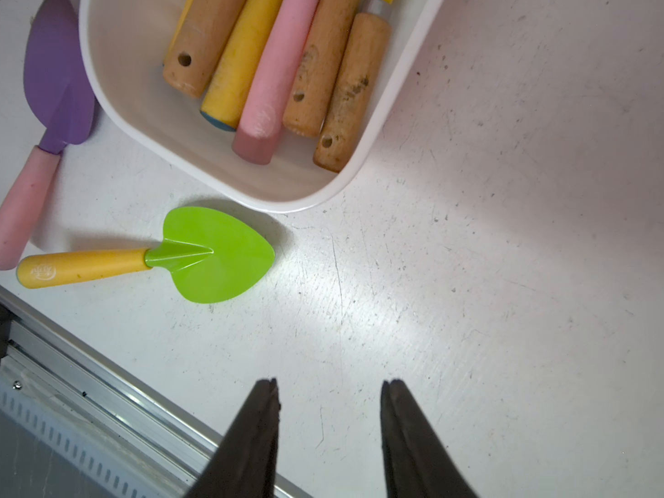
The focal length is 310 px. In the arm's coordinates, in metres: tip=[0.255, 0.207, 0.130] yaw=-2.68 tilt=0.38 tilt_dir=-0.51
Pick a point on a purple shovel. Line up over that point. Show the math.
Purple shovel: at (57, 89)
Spot straight below the gripper: (375, 275)
Error right in the image ≈ -0.251 m
Error up in the image ≈ 0.125 m
Image right, in the arm's axes = (cos(yaw), sin(yaw)) = (cos(-2.68), sin(-2.68)) = (-0.895, -0.445)
Image up, in the arm's axes = (-sin(yaw), cos(yaw)) = (0.445, -0.895)
Move = error right * image right + error up * image up = -0.251 * (-0.895, -0.445) + 0.125 * (0.445, -0.895) = (0.280, 0.000) m
Goal = tip + move = (0.255, 0.207) + (0.280, 0.000) = (0.535, 0.207) m
Distance to move = sqrt(0.280^2 + 0.000^2) = 0.280 m
Lined up before moving (within 0.02 m)? 0.280 >= 0.02, so no
